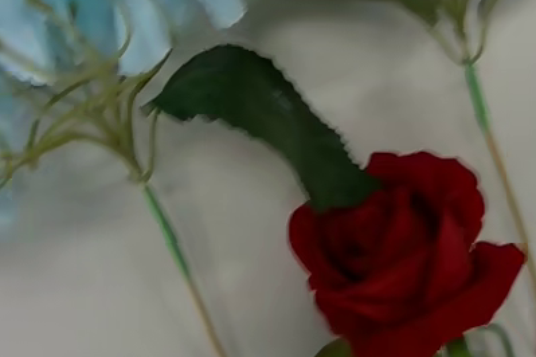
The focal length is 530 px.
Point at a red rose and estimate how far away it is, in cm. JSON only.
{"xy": [406, 258], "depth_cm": 19.2}
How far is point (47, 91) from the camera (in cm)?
21.5
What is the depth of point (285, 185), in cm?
24.9
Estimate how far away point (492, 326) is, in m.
0.282
